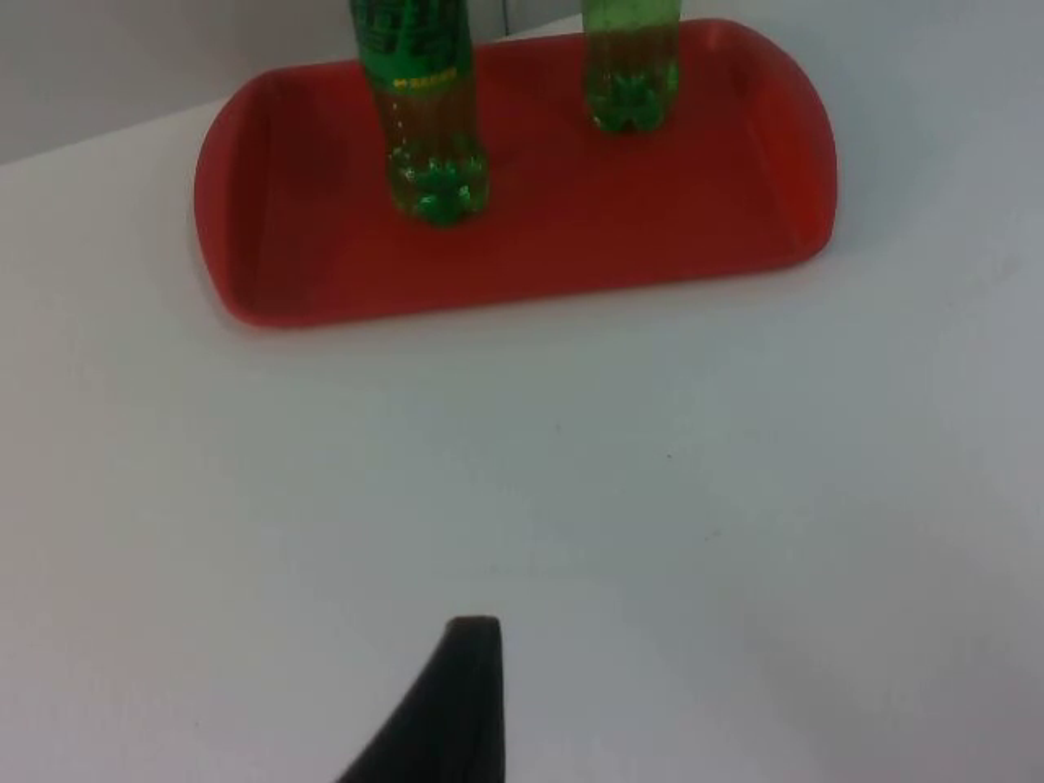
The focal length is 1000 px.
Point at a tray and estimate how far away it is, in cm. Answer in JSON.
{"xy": [539, 237], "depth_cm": 60.2}
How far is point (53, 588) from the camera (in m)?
0.469
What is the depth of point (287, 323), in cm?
56.0
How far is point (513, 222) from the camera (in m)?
0.612
